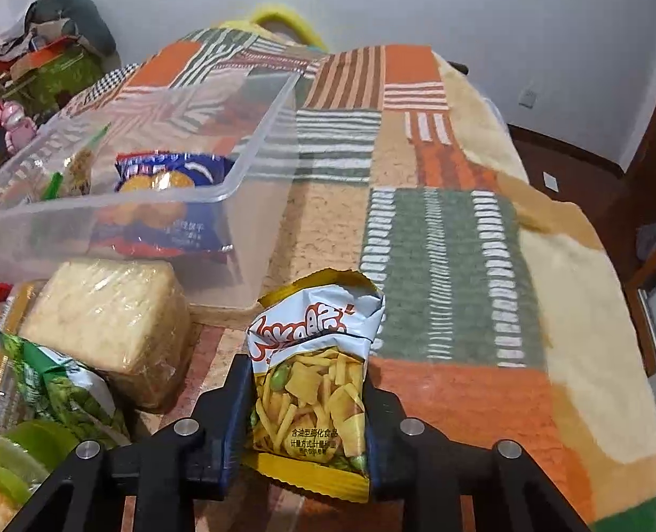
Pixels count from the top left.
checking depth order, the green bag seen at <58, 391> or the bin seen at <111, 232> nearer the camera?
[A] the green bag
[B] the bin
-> [A]
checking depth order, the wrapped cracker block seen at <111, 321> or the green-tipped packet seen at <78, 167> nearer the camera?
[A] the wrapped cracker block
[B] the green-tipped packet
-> [A]
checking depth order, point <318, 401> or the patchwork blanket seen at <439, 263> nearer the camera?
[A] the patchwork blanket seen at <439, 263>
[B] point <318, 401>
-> [B]
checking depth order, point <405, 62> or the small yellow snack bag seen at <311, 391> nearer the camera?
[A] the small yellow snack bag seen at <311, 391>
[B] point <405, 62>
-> [A]
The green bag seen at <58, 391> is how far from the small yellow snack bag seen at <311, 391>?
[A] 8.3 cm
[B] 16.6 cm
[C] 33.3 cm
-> [A]
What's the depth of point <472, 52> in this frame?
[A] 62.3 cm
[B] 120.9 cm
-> [B]
